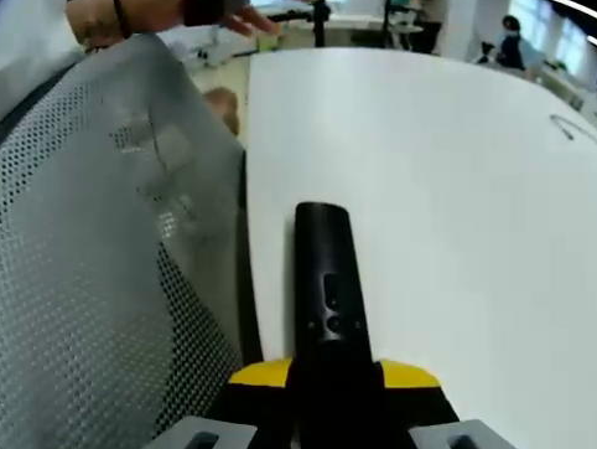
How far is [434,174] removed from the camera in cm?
21.4

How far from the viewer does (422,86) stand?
0.383m

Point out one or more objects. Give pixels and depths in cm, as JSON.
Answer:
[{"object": "white table", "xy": [491, 225], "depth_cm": 17.0}, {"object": "black remote control", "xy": [328, 287], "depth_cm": 12.2}]

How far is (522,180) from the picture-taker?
207 mm

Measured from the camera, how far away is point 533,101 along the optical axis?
0.434 m

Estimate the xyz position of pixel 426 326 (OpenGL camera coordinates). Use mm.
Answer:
(71, -58, -127)

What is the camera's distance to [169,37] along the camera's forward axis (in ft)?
8.260

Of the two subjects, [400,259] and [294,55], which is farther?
[294,55]

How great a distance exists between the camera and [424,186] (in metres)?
0.203

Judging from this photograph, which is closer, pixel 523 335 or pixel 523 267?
pixel 523 335

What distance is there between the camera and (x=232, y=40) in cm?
283.4

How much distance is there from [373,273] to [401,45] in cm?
227.1

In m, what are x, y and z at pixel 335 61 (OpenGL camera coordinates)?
(0.067, 0.350, -0.481)

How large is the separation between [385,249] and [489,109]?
386 mm

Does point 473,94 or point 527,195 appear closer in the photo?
point 527,195

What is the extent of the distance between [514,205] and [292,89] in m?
0.330

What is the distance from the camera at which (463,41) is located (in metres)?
2.396

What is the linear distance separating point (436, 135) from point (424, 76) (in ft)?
0.923
